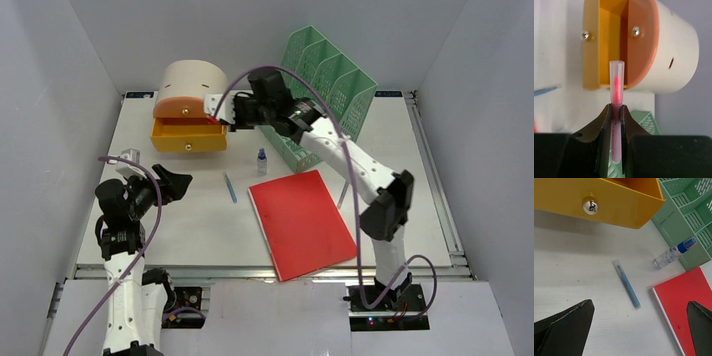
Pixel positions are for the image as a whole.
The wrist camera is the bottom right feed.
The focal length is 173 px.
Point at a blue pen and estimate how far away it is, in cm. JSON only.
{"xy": [627, 285], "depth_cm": 37.9}
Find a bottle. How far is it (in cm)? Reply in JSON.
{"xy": [674, 254], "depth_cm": 39.8}
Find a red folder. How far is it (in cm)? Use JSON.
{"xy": [688, 289], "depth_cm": 48.5}
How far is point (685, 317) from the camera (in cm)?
43.9
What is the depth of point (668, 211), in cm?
46.2
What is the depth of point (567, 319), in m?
0.104
